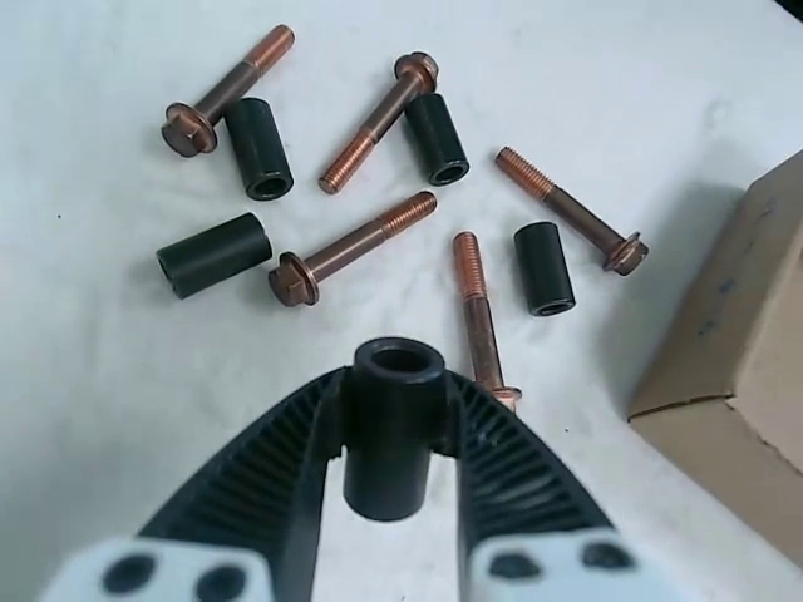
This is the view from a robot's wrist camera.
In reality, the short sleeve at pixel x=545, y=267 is 0.018 m wide.
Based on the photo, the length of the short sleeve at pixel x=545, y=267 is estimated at 0.037 m.
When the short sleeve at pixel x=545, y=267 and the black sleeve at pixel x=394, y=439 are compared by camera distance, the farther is the short sleeve.
